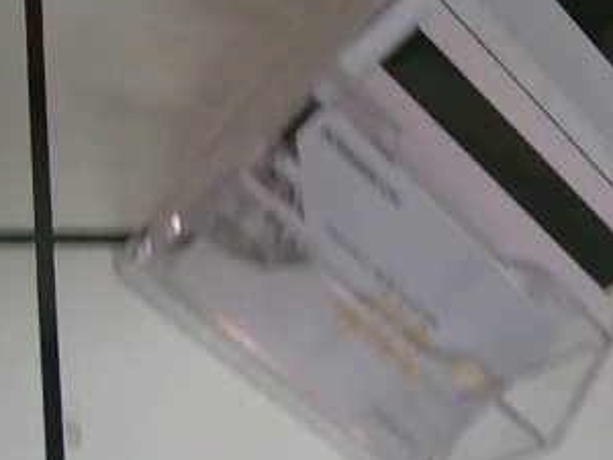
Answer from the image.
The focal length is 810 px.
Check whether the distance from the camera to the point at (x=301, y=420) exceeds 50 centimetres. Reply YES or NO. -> NO.
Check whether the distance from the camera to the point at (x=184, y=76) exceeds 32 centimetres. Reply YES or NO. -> NO.
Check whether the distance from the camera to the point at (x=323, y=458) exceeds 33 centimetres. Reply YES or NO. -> NO.
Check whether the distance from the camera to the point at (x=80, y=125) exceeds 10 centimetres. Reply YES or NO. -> YES.
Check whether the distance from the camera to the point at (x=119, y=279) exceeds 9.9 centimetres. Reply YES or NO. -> YES.
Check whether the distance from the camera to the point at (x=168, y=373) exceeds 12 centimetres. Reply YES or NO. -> YES.
